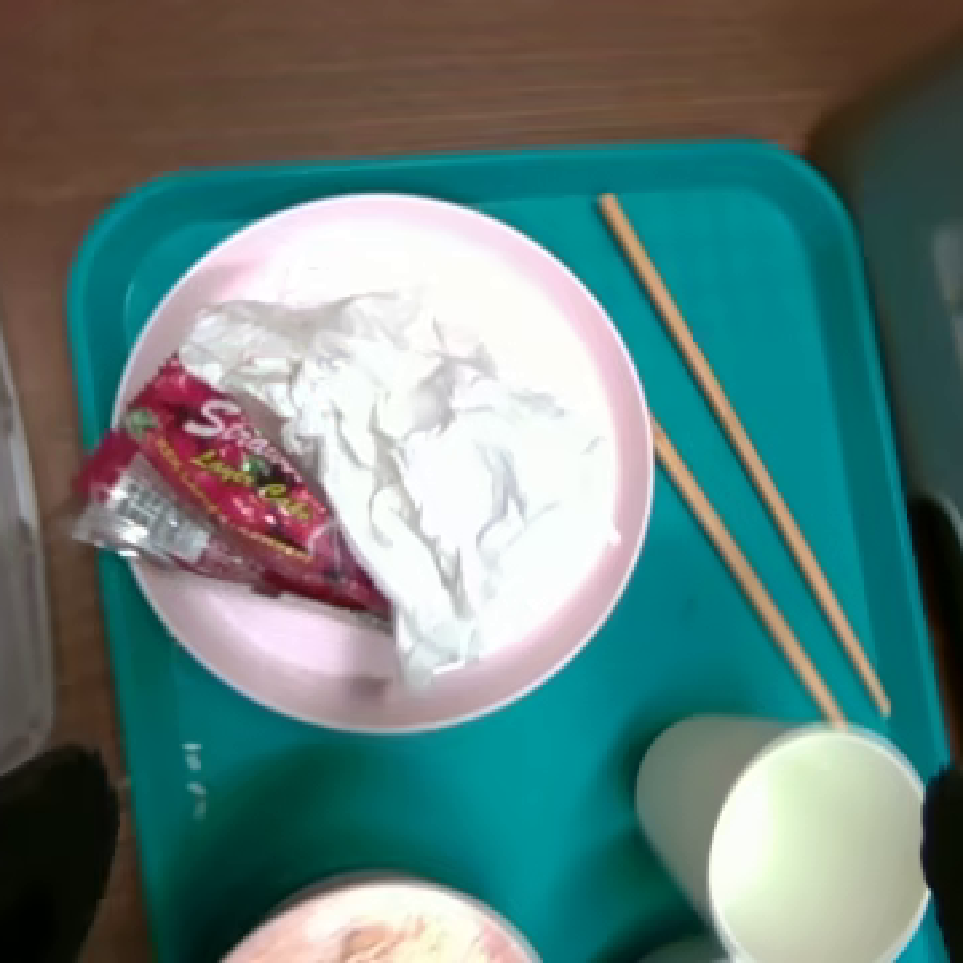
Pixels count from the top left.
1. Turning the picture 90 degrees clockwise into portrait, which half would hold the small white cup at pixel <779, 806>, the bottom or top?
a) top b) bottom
b
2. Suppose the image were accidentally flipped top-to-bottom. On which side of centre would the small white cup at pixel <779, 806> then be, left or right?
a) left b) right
b
